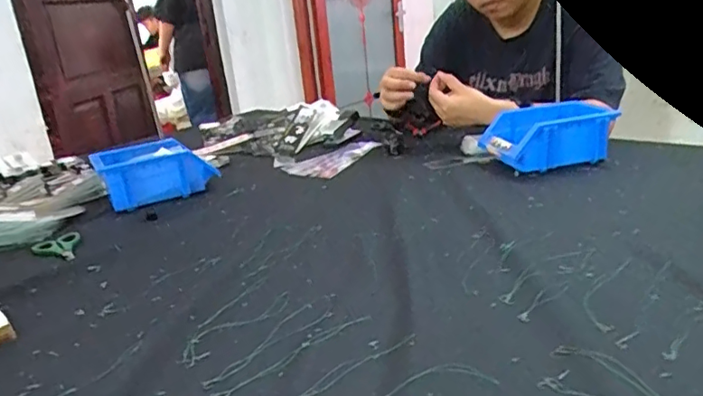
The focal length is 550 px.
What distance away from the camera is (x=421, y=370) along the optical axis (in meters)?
0.433

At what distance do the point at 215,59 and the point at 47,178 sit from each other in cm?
166.6

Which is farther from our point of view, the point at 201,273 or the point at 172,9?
the point at 172,9

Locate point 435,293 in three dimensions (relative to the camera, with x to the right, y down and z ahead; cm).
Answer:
(8.2, 9.4, 54.7)

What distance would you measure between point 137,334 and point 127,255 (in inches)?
8.23

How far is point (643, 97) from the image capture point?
1634mm

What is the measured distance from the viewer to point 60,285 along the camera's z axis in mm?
651

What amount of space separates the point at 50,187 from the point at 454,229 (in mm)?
712

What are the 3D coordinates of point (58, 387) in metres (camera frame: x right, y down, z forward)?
(-0.248, 0.160, 0.468)

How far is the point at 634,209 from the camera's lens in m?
0.687

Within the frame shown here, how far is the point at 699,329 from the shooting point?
0.456 meters

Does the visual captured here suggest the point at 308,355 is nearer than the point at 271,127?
Yes

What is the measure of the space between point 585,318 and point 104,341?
0.443m

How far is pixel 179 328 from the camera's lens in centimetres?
53.3

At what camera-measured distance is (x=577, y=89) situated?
110.9 centimetres

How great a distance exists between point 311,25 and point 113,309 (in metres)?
2.172

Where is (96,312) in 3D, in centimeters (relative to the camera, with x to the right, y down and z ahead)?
(-26.8, 12.0, 58.3)

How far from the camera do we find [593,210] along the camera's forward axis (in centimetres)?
70.0

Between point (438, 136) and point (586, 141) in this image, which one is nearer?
point (586, 141)

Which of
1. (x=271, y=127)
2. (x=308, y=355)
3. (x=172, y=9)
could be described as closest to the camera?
(x=308, y=355)

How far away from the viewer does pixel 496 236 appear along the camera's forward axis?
64.8 cm

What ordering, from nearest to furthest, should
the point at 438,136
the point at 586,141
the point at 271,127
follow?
the point at 586,141, the point at 438,136, the point at 271,127

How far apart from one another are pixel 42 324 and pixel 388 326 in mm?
356
